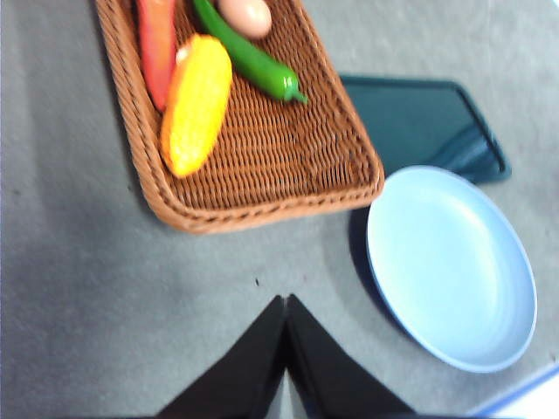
[request] What lateral offset separates the corn seen at (195, 104) from the gripper's fingertips (m)? Use a full sentence.
[reply] Relative to the jaws, the side-to-side position of the corn seen at (195, 104) is 0.070m to the left.
[request] Report fingertip-to-carrot seen at (156, 44) range. Measure in m. Use a full sentence.
[reply] The carrot seen at (156, 44) is located 0.288m from the end effector's fingertips.
[request] Along the line the hand is pointing, how far ahead of the fingertips does the corn seen at (195, 104) lie (m)? Use a full sentence.
[reply] The remaining forward travel before the fingers are even with the corn seen at (195, 104) is 0.206m.
[request] In the gripper frame, how far must I translate up or down so I'm aligned with the corn seen at (195, 104) (m)? Use a full sentence.
[reply] The gripper's vertical error to the corn seen at (195, 104), expressed in its own frame, is 0.041m up.
